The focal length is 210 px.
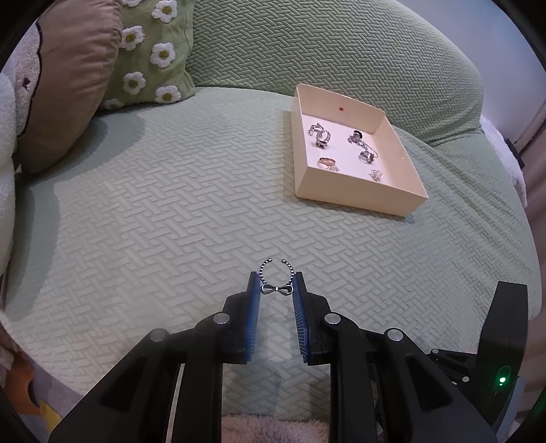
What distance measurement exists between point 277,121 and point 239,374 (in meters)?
0.314

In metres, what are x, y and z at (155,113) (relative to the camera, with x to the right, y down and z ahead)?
(-0.185, -0.175, 0.260)

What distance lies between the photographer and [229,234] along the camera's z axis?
0.192m

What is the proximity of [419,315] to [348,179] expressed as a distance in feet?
0.574

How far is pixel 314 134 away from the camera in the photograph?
0.287 m

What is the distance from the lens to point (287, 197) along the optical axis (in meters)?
0.222

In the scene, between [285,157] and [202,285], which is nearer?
[202,285]

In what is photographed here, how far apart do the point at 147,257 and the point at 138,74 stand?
279 millimetres

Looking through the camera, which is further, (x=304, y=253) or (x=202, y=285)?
(x=304, y=253)

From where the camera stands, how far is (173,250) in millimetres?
176

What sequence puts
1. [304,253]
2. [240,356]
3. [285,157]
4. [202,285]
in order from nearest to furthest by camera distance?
[240,356] < [202,285] < [304,253] < [285,157]

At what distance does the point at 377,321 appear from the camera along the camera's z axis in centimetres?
17.3

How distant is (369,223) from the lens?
226 millimetres

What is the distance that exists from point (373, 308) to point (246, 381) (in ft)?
0.445

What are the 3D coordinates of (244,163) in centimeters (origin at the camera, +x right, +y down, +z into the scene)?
(-3.3, -7.1, 23.4)

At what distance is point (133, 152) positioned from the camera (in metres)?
0.214

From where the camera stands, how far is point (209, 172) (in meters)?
0.219

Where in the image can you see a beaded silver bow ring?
(276, 280)
